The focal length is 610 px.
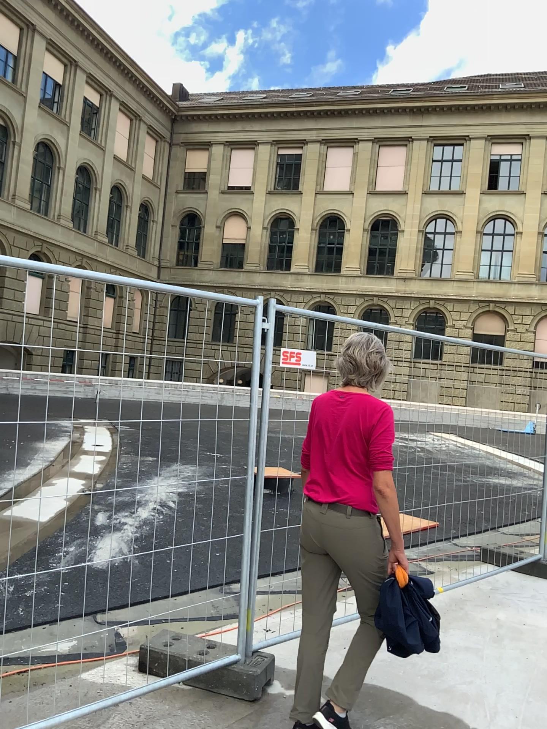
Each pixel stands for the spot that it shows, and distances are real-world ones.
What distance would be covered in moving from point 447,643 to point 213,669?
1.60 m

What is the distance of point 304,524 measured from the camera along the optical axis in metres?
2.64

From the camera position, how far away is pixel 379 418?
2539 millimetres

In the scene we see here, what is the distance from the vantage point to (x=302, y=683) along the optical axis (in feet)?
8.44

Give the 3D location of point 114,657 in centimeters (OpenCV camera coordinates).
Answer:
(-86, 158, 324)

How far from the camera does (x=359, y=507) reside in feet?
8.31

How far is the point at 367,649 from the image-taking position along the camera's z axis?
8.69 ft

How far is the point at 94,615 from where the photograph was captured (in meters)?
3.75

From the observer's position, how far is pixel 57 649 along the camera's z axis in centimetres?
328

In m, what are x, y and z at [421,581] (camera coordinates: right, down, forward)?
(0.62, 0.93, 2.58)

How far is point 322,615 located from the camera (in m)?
2.69

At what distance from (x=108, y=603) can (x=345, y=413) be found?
7.33 feet

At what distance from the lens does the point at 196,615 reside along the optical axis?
12.8ft

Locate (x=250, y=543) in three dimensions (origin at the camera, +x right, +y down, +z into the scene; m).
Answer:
(-0.12, 0.92, 3.07)
